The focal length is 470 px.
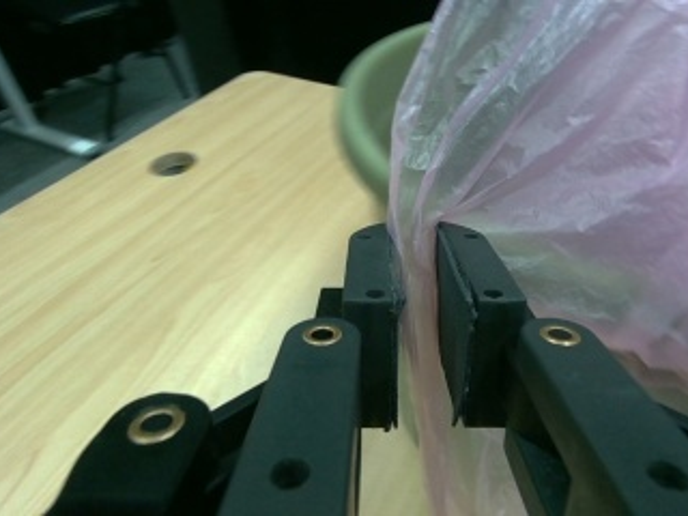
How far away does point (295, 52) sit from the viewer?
1.445 m

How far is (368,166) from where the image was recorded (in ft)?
0.466

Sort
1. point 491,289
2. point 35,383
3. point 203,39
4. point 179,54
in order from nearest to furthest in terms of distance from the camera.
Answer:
point 491,289 → point 35,383 → point 203,39 → point 179,54

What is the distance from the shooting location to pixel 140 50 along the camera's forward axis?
2.329 meters

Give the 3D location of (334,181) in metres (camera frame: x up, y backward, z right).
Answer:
(0.078, -0.479, -0.009)

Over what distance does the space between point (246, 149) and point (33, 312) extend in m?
0.266

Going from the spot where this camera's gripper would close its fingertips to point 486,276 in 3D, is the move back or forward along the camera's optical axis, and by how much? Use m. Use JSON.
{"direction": "back", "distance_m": 0.028}

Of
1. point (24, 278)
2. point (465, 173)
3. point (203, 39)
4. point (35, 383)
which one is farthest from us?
point (203, 39)

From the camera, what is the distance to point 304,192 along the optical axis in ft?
1.538

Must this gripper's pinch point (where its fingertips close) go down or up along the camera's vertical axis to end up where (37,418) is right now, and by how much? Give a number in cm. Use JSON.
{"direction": "down", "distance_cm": 9.4}

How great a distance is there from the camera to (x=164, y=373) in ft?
1.057

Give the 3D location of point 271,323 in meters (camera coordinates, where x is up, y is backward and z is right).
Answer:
(-0.048, -0.348, -0.052)

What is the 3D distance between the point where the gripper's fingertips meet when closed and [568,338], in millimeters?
46

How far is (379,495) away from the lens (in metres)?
0.255

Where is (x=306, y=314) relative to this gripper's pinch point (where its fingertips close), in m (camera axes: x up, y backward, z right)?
(-0.036, -0.241, -0.046)

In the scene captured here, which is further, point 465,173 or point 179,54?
point 179,54

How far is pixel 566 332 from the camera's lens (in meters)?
0.070

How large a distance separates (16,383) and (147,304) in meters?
0.094

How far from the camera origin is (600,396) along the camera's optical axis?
0.055 m

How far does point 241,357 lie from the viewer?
1.074 feet

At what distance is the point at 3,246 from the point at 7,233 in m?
0.019

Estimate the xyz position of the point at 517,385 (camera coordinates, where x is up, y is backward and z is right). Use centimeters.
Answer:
(-2.0, -7.2, 2.7)

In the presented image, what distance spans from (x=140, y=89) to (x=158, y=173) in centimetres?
190.2

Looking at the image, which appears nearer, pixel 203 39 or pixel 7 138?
pixel 203 39

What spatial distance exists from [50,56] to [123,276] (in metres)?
2.174

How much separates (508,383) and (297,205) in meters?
0.390

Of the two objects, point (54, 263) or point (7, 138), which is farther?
point (7, 138)
